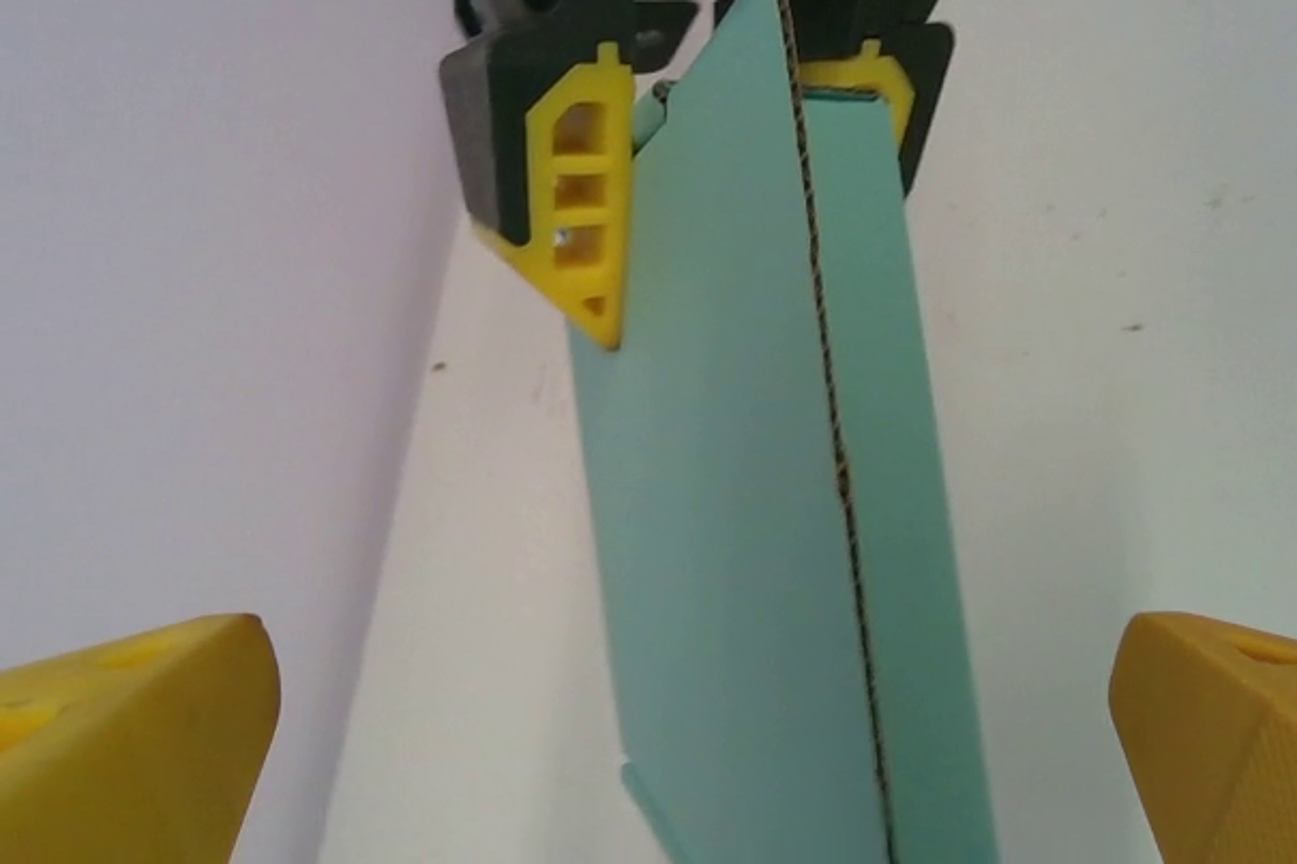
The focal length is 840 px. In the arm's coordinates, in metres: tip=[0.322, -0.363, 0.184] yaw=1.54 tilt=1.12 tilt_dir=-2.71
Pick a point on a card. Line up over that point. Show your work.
Card: at (751, 479)
Where the gripper would land: (1183, 725)
Offset right in the picture ≈ -0.003 m
Offset up in the picture ≈ 0.025 m
Picture right, in the arm's axes = (cos(yaw), sin(yaw)) = (cos(1.54), sin(1.54)) = (0.031, 1.000)
Picture up, in the arm's axes = (-sin(yaw), cos(yaw)) = (-1.000, 0.031)
Move = offset right × picture right + offset up × picture up = -0.003 × (0.031, 1.000) + 0.025 × (-1.000, 0.031) = (-0.025, -0.002) m
Target = tip + move = (0.322, -0.363) + (-0.025, -0.002) = (0.297, -0.365) m
Distance to move = √((-0.025)² + (-0.002)²) = 0.025 m
Lined up before moving (within 0.02 m)? 0.025 ≥ 0.02, so no
